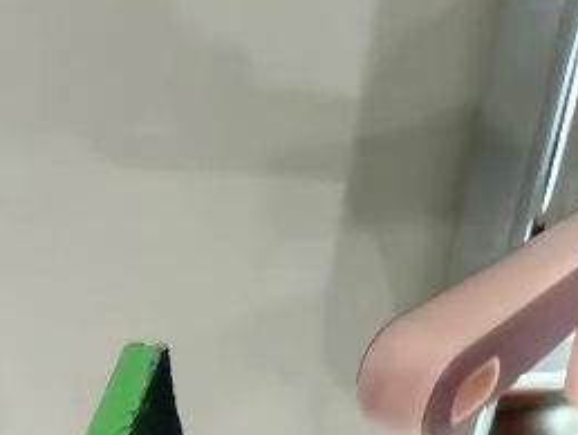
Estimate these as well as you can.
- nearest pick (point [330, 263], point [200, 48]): Point [200, 48].
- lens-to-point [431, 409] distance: 5.3 in.
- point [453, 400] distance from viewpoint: 5.5 in.
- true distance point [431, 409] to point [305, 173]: 4.2 in.
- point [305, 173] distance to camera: 9.1 in.
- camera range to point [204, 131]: 8.6 in.
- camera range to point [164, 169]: 8.7 in.
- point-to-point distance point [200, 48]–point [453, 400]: 4.5 in.
